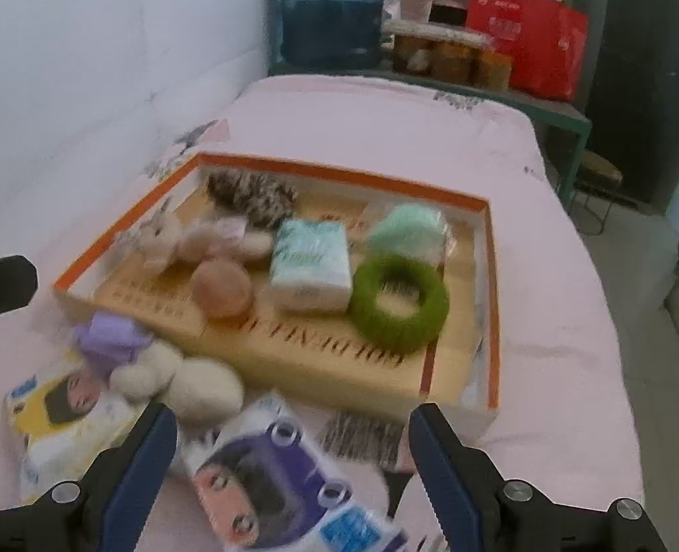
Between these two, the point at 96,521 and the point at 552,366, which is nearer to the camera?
the point at 96,521

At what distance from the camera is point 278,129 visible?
21.79 inches

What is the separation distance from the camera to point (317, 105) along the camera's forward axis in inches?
25.15

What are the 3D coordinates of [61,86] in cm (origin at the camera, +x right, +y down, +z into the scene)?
(-27.7, -20.2, 31.4)

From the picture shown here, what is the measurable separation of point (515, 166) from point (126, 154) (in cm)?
52.4

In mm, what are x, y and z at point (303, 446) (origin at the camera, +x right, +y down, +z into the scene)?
(-17, 84, 189)

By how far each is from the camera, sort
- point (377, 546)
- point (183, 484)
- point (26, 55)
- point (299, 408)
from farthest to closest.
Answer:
1. point (26, 55)
2. point (299, 408)
3. point (183, 484)
4. point (377, 546)

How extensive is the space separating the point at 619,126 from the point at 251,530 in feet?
7.123

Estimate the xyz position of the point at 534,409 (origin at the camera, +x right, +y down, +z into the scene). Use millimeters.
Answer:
(129, 84, 233)

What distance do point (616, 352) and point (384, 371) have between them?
0.675 feet

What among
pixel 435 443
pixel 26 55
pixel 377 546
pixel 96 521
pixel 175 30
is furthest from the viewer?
pixel 175 30

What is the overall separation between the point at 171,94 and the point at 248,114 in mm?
133

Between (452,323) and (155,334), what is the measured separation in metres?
0.197

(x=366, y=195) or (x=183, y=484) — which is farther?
(x=366, y=195)

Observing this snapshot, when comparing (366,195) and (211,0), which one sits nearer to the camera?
(366,195)

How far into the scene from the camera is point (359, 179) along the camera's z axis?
15.09 inches

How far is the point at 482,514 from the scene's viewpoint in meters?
0.067

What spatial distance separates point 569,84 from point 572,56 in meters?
0.084

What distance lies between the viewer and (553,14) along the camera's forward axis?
0.782 m

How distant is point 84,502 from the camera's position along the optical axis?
0.061 meters

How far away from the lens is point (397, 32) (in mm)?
867

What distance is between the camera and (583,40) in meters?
0.849

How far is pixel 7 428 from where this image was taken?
7.16 inches
